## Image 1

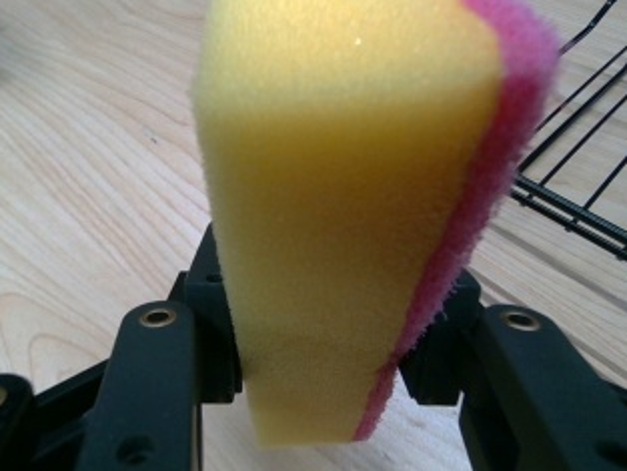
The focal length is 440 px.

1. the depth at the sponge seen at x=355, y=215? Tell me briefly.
That's 4.2 cm.
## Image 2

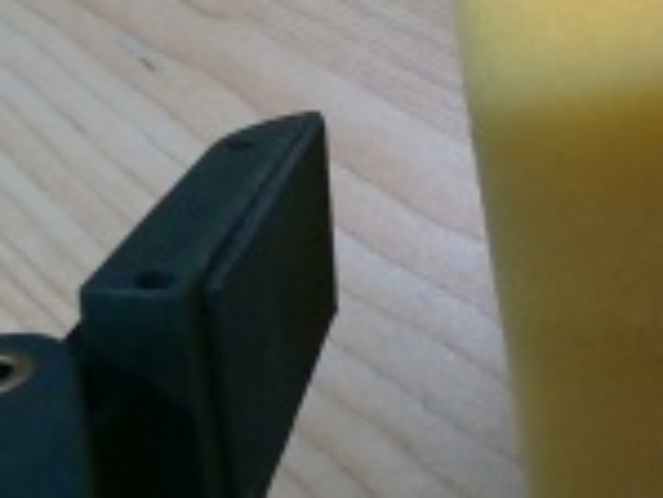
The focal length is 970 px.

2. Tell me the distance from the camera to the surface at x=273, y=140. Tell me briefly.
About 9.8 cm from the camera.
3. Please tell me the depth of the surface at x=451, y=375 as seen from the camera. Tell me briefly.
The camera is 16.9 cm from the surface at x=451, y=375.
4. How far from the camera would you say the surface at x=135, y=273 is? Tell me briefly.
Its depth is about 7.7 cm.
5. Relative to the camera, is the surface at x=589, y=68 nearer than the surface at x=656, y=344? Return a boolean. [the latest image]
true
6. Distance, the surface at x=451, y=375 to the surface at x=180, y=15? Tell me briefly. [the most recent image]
Around 12.3 cm, point to point.
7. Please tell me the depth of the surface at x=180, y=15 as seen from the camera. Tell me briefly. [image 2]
Maybe 24.5 cm.
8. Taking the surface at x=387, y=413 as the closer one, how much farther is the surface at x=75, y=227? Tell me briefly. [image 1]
My estimate is 4.6 cm.
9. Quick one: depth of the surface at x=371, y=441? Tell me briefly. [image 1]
The surface at x=371, y=441 sits about 15.1 cm away.
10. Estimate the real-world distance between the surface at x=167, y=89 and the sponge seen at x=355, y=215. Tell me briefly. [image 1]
I'd say 26.8 cm.
